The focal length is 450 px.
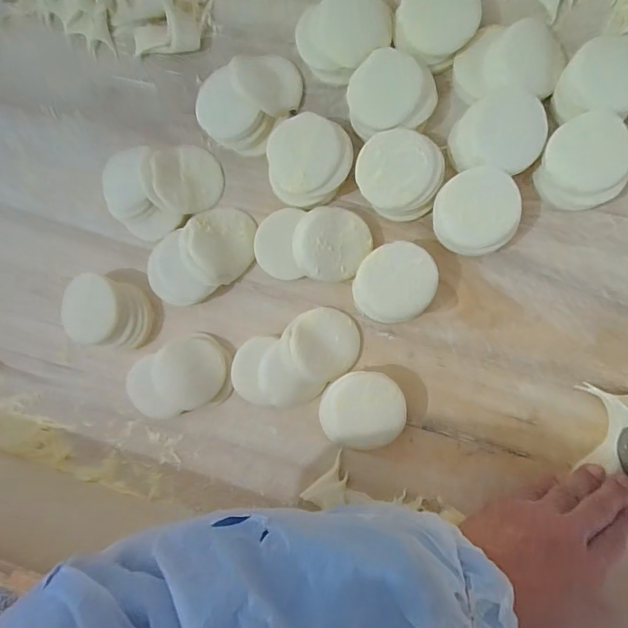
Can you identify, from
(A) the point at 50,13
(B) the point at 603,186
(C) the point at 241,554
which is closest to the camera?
(C) the point at 241,554

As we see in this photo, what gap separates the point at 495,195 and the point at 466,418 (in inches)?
7.13

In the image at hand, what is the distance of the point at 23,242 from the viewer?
1.393 feet

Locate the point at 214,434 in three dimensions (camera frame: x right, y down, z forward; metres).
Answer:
(-0.088, 0.106, 0.396)

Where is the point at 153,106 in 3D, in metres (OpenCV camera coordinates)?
(-0.139, -0.181, 0.391)

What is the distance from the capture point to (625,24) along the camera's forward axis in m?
0.347

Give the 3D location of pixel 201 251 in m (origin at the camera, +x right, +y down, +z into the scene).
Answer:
(-0.091, -0.051, 0.365)

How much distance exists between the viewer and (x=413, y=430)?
380mm

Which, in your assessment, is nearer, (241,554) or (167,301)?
(241,554)

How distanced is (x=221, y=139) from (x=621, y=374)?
0.376 metres

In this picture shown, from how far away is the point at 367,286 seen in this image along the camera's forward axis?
358 millimetres

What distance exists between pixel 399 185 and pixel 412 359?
5.59 inches

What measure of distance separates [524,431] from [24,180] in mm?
492

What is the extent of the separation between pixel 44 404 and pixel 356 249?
31.9 centimetres

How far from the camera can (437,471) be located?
38.0 centimetres

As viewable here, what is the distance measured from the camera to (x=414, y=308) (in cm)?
35.3

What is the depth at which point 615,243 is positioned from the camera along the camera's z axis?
35.9 cm

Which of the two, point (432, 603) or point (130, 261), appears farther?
point (130, 261)

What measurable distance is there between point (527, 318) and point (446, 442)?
0.124 metres

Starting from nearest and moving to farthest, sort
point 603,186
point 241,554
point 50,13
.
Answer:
point 241,554 < point 603,186 < point 50,13

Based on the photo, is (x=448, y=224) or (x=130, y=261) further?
(x=130, y=261)

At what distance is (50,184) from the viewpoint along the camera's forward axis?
1.350 ft

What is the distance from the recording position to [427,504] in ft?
1.239
